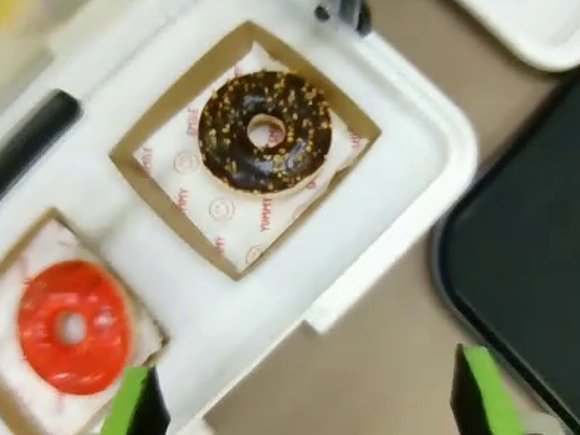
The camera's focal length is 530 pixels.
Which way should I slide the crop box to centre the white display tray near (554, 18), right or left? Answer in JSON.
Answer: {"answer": "right"}
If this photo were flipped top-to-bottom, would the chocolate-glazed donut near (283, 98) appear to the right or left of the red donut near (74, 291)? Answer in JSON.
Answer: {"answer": "right"}
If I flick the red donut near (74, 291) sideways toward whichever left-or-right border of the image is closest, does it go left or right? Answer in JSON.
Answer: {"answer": "left"}
